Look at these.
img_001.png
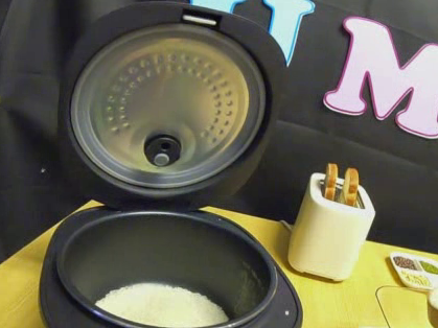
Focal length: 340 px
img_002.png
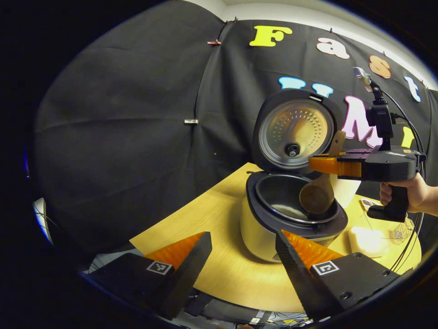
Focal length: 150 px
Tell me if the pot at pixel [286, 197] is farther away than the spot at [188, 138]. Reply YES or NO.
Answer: NO
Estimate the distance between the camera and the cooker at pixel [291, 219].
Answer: The camera is 20.8 centimeters from the cooker at pixel [291, 219].
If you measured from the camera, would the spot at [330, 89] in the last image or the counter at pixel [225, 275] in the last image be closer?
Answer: The nearer one is the counter at pixel [225, 275] in the last image.
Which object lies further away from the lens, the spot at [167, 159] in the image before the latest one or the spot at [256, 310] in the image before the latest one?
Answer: Probably the spot at [167, 159] in the image before the latest one.
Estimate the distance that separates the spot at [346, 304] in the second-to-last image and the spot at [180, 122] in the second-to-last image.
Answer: Estimated: 43.5 centimeters.
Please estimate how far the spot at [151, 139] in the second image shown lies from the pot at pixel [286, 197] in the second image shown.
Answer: Roughly 68.2 centimeters.
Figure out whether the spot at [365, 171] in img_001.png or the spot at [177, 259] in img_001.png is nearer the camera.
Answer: It's the spot at [177, 259] in img_001.png.
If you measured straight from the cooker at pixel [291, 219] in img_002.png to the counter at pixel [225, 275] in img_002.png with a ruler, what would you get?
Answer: Around 19.9 centimeters.
